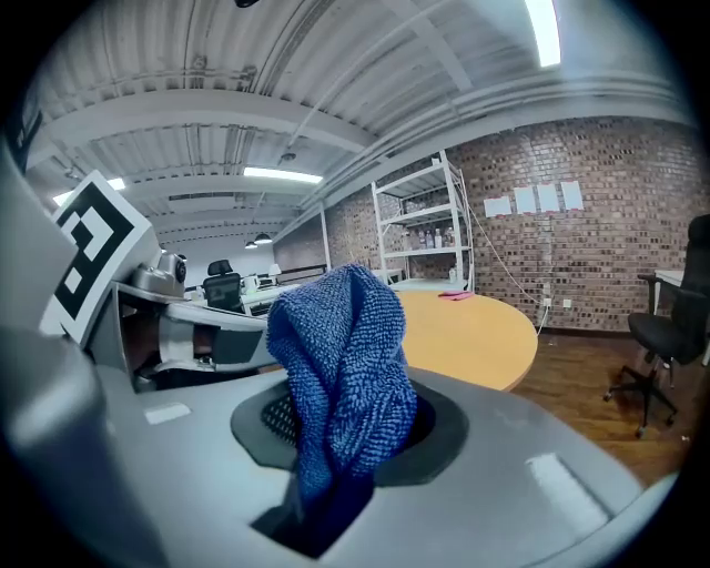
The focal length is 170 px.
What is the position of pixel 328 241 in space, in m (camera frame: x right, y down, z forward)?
(-0.631, -0.961, 4.044)

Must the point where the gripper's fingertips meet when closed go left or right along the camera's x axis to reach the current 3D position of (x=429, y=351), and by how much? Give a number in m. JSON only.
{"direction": "right", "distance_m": 0.219}

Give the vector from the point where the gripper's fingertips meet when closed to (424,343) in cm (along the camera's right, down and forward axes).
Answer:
(22.2, 14.2, 36.8)

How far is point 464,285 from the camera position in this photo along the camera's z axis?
5.651 feet

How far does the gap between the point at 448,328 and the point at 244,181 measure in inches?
148.53

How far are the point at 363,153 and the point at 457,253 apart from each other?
1.98 meters

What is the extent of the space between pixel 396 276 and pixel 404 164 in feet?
5.89

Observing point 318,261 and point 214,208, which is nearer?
point 214,208

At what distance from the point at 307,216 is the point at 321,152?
2.09 m

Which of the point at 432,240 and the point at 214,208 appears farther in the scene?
the point at 214,208

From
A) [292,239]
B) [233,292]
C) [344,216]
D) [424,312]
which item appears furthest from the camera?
[292,239]

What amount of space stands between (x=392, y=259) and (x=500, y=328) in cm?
240.8

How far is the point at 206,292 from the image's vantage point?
5.420 ft

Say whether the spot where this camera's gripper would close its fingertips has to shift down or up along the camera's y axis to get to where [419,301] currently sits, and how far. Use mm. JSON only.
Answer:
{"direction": "down", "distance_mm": 68}

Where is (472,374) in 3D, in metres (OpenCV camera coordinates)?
(0.261, 0.210, 0.298)

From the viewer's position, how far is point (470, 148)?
1495 mm

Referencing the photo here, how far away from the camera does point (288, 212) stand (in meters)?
4.49

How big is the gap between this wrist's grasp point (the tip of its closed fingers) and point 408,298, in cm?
94.3

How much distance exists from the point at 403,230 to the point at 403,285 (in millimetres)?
960

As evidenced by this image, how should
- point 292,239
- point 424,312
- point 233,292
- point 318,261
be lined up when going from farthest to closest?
1. point 292,239
2. point 318,261
3. point 233,292
4. point 424,312

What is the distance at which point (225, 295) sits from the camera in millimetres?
1744

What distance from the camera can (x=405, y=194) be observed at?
223.1 centimetres

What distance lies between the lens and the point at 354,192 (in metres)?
3.15

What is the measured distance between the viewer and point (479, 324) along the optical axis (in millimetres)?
516

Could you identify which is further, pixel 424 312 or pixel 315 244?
pixel 315 244

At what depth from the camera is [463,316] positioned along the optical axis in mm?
607

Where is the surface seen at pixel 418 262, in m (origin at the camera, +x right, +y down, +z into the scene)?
(0.966, -0.267, 2.412)
